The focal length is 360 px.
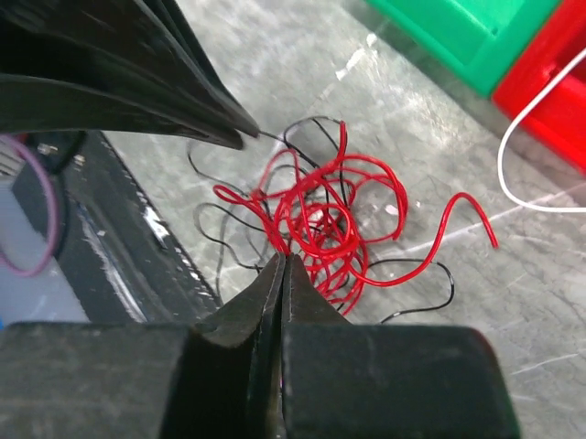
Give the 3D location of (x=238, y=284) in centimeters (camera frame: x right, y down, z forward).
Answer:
(-4.4, 4.8, 25.6)

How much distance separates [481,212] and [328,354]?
0.612ft

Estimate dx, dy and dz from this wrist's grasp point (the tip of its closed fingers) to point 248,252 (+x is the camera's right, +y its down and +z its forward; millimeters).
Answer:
(-31, 6, 104)

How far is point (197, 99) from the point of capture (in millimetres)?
145

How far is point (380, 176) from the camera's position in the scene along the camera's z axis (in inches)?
8.42

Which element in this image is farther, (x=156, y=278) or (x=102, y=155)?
(x=102, y=155)

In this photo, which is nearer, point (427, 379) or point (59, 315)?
point (427, 379)

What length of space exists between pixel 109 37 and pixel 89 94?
2.0cm

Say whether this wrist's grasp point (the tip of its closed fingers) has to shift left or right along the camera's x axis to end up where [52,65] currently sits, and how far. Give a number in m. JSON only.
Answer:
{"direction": "left", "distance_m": 0.063}

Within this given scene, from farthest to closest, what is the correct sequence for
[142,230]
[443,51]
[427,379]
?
1. [142,230]
2. [443,51]
3. [427,379]

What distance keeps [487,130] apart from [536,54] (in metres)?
0.06

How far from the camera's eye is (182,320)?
27.4cm

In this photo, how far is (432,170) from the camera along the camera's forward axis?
0.670 feet

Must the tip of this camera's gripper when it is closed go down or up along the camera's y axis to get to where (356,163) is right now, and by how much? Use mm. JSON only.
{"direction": "up", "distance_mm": 52}

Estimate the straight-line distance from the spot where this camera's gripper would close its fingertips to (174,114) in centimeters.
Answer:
7.5

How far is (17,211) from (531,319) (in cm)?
44.9

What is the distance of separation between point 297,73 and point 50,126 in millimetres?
166

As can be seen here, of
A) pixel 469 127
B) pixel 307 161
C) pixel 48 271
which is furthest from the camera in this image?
pixel 48 271

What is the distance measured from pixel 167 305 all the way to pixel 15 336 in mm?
265

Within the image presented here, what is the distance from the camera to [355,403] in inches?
1.16

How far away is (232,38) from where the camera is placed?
0.868 feet

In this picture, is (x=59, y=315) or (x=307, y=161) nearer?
(x=307, y=161)

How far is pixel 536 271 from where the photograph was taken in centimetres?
18.2

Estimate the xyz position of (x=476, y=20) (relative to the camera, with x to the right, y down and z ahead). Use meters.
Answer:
(0.077, -0.086, 0.155)

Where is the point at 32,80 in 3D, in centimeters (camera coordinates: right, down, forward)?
(-7.2, -3.7, 9.6)

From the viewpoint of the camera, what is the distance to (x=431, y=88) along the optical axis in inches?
8.09

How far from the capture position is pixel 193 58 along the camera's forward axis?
0.539 feet
